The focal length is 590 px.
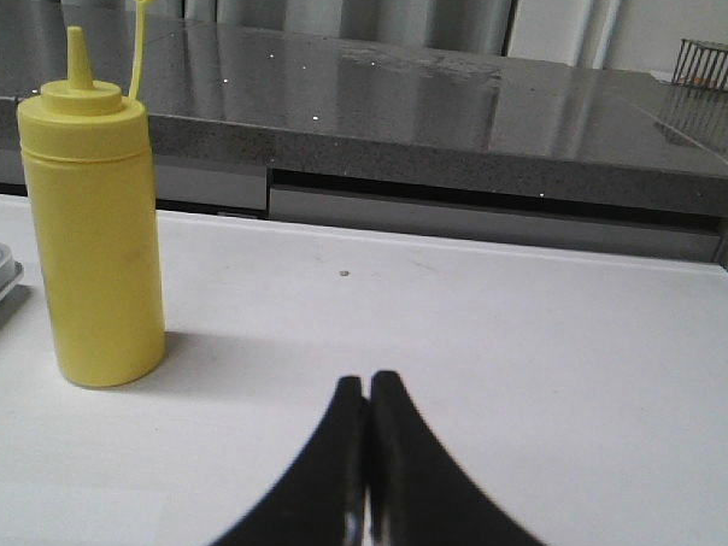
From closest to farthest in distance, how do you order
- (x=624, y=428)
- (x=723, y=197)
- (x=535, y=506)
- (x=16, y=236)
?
(x=535, y=506) < (x=624, y=428) < (x=16, y=236) < (x=723, y=197)

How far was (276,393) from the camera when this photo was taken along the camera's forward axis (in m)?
0.374

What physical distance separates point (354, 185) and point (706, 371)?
13.36 inches

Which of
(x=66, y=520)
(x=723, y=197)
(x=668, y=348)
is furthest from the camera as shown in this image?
(x=723, y=197)

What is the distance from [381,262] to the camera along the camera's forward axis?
539 mm

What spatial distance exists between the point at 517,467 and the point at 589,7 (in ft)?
3.075

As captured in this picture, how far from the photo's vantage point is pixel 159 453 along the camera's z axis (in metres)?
0.323

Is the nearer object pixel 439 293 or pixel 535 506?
pixel 535 506

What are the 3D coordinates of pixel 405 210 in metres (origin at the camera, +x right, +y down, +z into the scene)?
(0.042, -0.063, 0.591)

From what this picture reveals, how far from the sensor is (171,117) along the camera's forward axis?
1.767 ft

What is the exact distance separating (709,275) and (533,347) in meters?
0.258

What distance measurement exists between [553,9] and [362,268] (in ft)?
2.516

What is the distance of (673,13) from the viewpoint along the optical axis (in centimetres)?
103.1

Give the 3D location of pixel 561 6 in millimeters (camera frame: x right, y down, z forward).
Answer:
(345, -467, 1035)

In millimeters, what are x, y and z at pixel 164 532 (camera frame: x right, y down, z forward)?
(-93, 121, 284)

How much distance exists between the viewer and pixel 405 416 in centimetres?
9.5

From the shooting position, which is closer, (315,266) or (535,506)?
(535,506)

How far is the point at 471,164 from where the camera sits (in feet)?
1.800

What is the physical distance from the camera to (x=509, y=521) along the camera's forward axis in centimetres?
6.9

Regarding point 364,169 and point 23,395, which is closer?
point 23,395

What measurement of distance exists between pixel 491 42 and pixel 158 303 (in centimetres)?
91.4

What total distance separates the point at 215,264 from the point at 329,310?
0.375 feet

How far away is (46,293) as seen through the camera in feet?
1.099
